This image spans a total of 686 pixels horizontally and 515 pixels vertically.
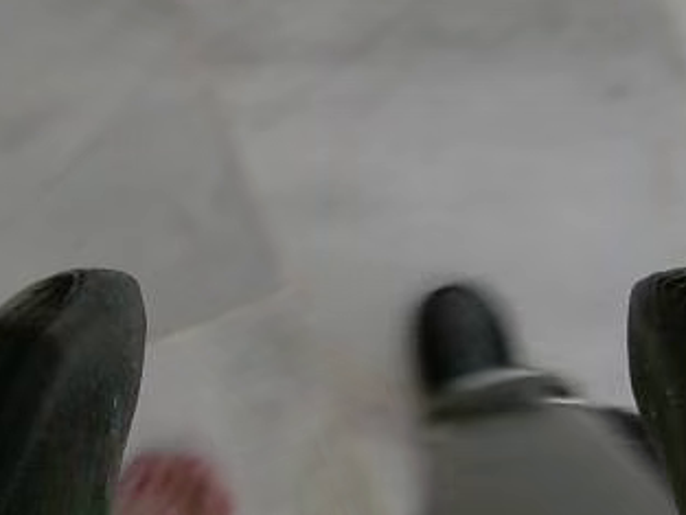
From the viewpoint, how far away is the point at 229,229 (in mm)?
659

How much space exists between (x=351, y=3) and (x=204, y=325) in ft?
0.860

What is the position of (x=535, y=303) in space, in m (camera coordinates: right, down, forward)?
(0.137, 0.032, 0.640)

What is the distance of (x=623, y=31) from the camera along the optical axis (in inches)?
24.88

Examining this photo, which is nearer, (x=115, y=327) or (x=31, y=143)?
(x=115, y=327)

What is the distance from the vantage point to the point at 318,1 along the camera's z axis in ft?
2.138

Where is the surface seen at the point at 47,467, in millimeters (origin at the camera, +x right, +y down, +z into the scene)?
(-23, 16, 69)

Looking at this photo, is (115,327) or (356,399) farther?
(356,399)

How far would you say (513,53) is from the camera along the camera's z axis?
63.9 cm

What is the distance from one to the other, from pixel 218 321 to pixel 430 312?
0.157 m

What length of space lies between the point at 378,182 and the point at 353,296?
85 mm

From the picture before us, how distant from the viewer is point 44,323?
0.077m

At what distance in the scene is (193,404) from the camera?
662 millimetres

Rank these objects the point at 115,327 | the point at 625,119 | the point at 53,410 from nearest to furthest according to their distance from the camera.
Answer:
the point at 53,410 < the point at 115,327 < the point at 625,119

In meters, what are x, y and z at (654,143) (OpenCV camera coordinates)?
(0.220, -0.081, 0.631)

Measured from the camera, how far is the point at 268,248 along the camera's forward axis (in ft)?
2.154

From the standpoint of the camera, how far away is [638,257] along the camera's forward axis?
24.88 inches

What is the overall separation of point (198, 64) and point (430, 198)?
0.202 metres

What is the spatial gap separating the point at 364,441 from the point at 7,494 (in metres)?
0.604

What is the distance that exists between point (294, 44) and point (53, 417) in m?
0.608

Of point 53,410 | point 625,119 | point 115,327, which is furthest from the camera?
point 625,119

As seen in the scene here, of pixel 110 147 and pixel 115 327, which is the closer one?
pixel 115 327

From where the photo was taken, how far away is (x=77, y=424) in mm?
77
